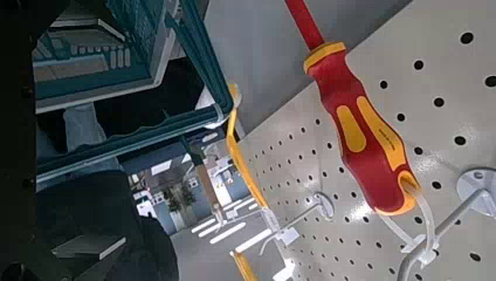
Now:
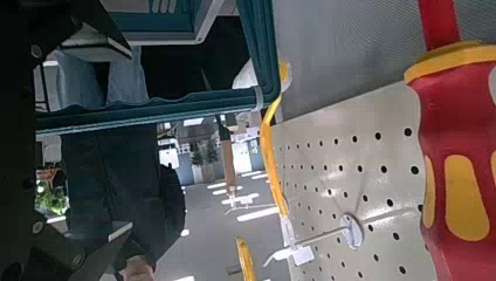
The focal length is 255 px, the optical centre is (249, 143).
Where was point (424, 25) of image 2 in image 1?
[304, 38]
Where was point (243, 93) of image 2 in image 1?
[205, 110]
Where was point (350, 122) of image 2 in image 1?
[296, 118]
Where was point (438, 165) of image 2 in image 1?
[334, 116]
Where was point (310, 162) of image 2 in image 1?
[276, 161]
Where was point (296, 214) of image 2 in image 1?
[279, 213]
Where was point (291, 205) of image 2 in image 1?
[273, 206]
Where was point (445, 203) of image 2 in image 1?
[344, 136]
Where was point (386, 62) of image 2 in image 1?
hidden
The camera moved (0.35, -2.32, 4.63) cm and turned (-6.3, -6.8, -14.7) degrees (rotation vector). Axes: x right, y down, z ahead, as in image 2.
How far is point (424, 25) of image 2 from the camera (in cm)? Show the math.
In image 1: (304, 38)
Lens distortion: small
Corrected for the turn = (304, 38) rotated by (6.3, 6.8, 14.7) degrees = (372, 22)
Shift in x = 372 - 424 = -52 px
Pixels from centre = 372 - 249 = 123 px
Depth = (focal length * move right - pixels from centre * move ahead) / shift = (255 * 0.35 - 123 * 4.63) / (-52) = (89.25 - 569.49) / (-52) = -480.24 / (-52) = 9.2 cm
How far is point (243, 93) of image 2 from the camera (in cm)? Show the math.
In image 1: (205, 110)
Lens distortion: small
Corrected for the turn = (205, 110) rotated by (6.3, 6.8, 14.7) degrees = (248, 75)
Shift in y = 75 - 93 = -18 px
Pixels from centre = 75 - 143 = -68 px
Depth = (focal length * move down - pixels from centre * move ahead) / shift = (255 * (-2.32) - (-68) * 4.63) / (-18) = (-591.6 - (-314.84)) / (-18) = -276.76 / (-18) = 15.4 cm
